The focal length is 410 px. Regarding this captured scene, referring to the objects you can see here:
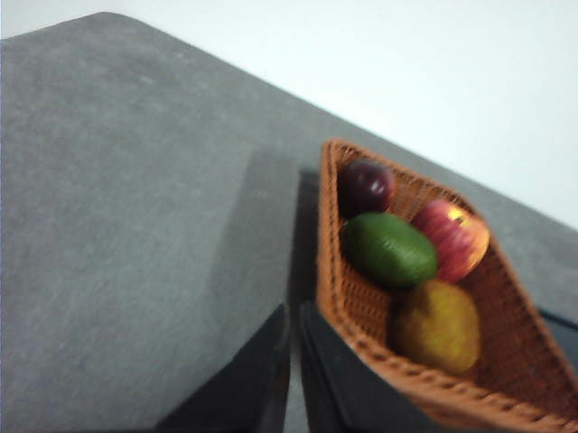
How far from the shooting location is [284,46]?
2.166 ft

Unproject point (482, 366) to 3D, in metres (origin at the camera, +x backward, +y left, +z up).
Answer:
(-0.325, -0.147, -0.118)

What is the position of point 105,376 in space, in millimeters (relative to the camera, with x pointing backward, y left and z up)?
(-209, 97, -81)

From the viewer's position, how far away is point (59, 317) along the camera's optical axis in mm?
222

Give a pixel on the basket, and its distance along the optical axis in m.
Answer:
(361,311), 0.319 m

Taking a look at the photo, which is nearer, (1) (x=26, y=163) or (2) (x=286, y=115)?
(1) (x=26, y=163)

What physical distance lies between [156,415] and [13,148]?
22.9cm

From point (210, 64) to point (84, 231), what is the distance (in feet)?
1.45

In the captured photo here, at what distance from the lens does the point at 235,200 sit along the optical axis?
0.38 metres

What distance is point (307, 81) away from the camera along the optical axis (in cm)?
69.1

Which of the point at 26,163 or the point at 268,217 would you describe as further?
the point at 268,217

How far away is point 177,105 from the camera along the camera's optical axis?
0.48 meters

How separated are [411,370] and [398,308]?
0.12 m

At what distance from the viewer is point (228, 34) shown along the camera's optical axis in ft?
2.15

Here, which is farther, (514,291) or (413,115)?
(413,115)

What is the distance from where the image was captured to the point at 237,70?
2.225 ft

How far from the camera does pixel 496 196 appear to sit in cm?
77.0

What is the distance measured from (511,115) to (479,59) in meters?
0.12
